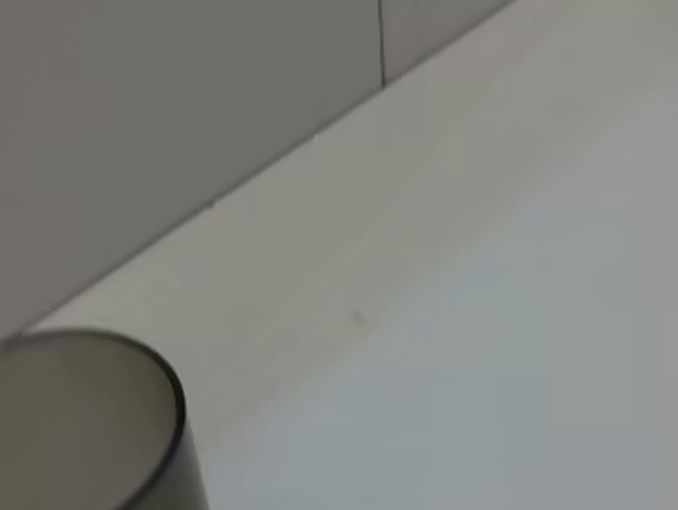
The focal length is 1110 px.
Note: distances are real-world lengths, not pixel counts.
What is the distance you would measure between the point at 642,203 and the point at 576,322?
86 mm

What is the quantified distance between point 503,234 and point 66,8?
196 mm

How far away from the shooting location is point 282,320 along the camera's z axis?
0.43m

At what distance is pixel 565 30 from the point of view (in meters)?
0.63

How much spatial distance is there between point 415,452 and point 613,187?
179 millimetres

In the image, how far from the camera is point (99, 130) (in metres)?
0.44

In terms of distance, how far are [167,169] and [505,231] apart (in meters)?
0.15

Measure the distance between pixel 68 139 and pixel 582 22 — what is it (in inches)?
12.83

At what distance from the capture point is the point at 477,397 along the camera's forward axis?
386mm

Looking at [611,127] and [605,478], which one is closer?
[605,478]

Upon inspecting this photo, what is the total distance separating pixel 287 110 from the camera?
527 mm

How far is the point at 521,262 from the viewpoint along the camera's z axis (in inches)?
17.66

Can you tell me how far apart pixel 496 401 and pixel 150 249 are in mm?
179

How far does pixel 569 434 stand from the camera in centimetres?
36.7

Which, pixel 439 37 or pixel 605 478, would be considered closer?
pixel 605 478

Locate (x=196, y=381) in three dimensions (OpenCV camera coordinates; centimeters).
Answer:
(-5.3, 4.7, 41.0)

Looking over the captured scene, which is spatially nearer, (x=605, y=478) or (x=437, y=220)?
(x=605, y=478)

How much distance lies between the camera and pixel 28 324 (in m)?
0.45

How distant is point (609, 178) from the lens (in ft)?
1.62

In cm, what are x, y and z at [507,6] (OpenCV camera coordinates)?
(9.8, -14.5, 65.6)

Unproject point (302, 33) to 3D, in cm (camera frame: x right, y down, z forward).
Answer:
(-1.7, -10.2, 51.6)
